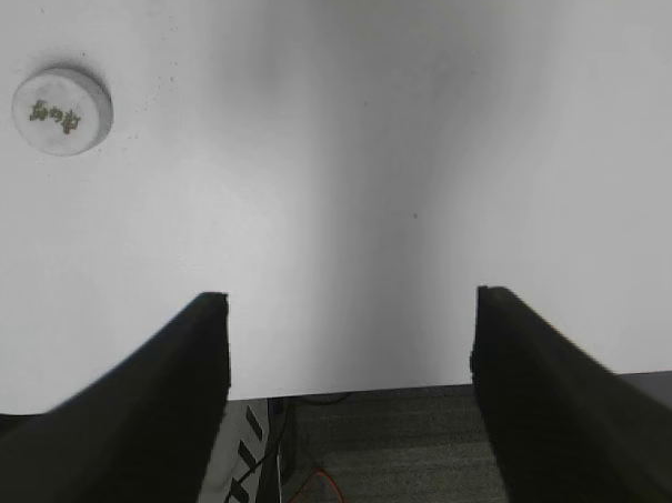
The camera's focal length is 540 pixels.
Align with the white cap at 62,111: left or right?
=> left
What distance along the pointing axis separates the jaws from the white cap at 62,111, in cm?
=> 8.8
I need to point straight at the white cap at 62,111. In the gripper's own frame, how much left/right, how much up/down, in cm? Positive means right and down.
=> (-9.7, -2.8)
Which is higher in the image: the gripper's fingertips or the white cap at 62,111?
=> the white cap at 62,111
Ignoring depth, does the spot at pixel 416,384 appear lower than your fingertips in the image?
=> yes
